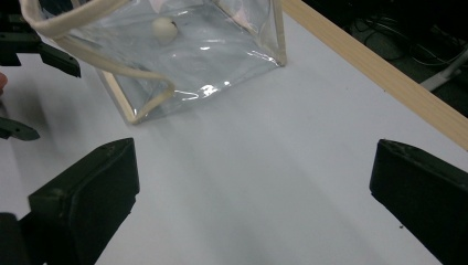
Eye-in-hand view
i need the depth for the little white ball near 165,30
A) 0.40 m
B) 0.22 m
A) 0.40 m
Determine whether the little white ball near 165,30 is wider than 0.09 m.
A) No
B) Yes
A) No
Depth to the bag near 174,50, please.
A) 0.64 m
B) 0.38 m
B) 0.38 m
Estimate how far the bag near 174,50 lies from the little white ball near 165,30 in the physical scene.
A) 0.11 m
B) 0.05 m
B) 0.05 m
